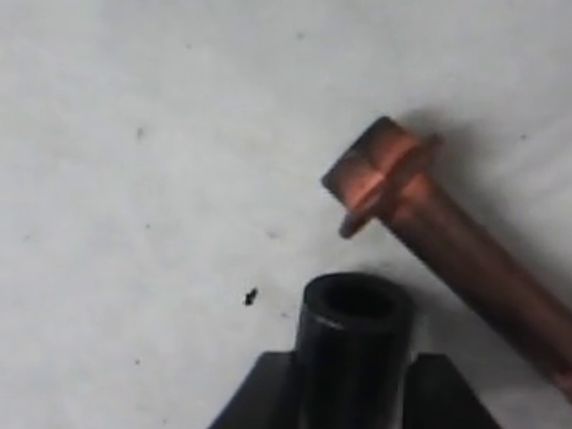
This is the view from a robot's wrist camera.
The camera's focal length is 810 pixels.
Input: camera to the short black sleeve at column 355, row 332 distance pls
(Unit: centimeters)
Output: 11.0 cm.
Input: What's the camera depth reading for the copper bolt at column 528, row 332 (centimeters)?
Output: 11.3 cm.
Input: The spot at column 468, row 75 or the spot at column 48, row 161, farther from camera?
Output: The spot at column 48, row 161.
Input: Given 8 cm, is the spot at column 130, row 7 nearer the camera than that?
Output: No.
Input: Distance of the spot at column 430, row 282 from the lens (centimeters)?
Output: 13.1 cm.
Input: Let me know the depth of the spot at column 368, row 53. (Unit: centimeters)
Output: 12.5 cm.
Input: For this image, determine the depth of the spot at column 541, row 267. (Unit: centimeters)
Output: 12.2 cm.
Input: Estimate the true distance between the short black sleeve at column 355, row 332 and the copper bolt at column 528, row 332. (Unit: centimeters)
Output: 2.5 cm.
